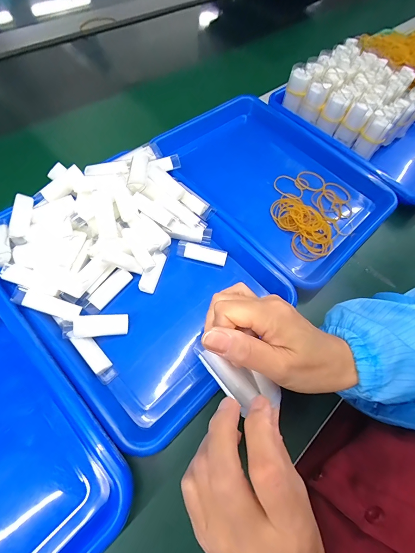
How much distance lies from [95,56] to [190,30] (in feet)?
2.34

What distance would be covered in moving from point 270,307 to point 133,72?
6.320 feet

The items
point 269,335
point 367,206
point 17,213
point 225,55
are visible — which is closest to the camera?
point 269,335

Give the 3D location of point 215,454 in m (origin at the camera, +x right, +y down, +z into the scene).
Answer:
(0.004, 0.098, 0.151)

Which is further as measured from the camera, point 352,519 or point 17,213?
point 17,213

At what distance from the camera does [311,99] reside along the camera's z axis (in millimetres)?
452

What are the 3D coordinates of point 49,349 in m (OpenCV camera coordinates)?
(-0.158, 0.073, 0.273)

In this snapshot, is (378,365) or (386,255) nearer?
(378,365)

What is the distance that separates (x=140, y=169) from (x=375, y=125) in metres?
0.36

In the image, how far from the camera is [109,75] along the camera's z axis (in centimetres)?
167.2

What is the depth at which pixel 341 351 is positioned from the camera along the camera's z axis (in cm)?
21.8

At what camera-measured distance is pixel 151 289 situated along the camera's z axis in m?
0.33

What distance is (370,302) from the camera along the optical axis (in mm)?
268

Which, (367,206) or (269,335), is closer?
(269,335)

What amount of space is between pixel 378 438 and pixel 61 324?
0.33 meters

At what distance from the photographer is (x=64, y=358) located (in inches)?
10.80

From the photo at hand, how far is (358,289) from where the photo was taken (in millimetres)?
361

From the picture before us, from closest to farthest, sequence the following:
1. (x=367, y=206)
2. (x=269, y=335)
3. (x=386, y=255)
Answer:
(x=269, y=335)
(x=386, y=255)
(x=367, y=206)

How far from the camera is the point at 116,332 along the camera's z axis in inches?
11.87

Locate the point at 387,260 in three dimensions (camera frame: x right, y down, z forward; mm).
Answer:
(262, -23, 398)

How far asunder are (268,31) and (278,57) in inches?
3.29

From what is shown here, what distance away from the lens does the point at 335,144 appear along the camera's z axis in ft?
1.47

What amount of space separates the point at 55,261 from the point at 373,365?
33.2cm
